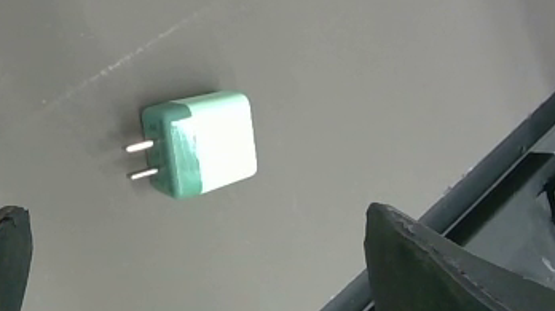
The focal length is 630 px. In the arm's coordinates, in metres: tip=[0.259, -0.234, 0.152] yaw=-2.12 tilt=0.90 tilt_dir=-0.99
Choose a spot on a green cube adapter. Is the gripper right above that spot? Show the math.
Green cube adapter: at (200, 139)
Spot straight below the gripper: (51, 163)
Error right in the picture ≈ 0.060 m
Error up in the picture ≈ 0.010 m
Picture right, in the arm's axes = (cos(yaw), sin(yaw)) = (cos(-2.12), sin(-2.12)) = (-0.522, -0.853)
Picture up, in the arm's axes = (-sin(yaw), cos(yaw)) = (0.853, -0.522)
Move = error right * picture right + error up * picture up = 0.060 * (-0.522, -0.853) + 0.010 * (0.853, -0.522) = (-0.023, -0.056) m
New position = tip + move = (0.259, -0.234) + (-0.023, -0.056) = (0.236, -0.290) m
Distance to move = sqrt((-0.023)^2 + (-0.056)^2) = 0.061 m
Lined up (within 0.02 m)? 0.061 >= 0.02, so no
